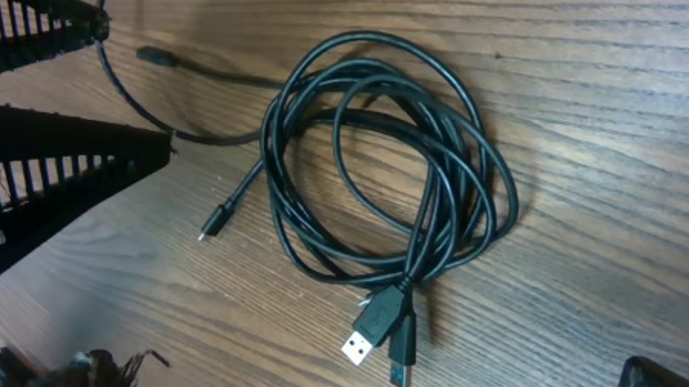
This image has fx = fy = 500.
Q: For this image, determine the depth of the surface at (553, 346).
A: about 219 mm
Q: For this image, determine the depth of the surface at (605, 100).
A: about 199 mm
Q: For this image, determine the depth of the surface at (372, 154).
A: about 269 mm
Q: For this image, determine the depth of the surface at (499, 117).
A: about 226 mm
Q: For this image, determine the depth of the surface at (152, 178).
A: about 388 mm
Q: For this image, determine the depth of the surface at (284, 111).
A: about 277 mm
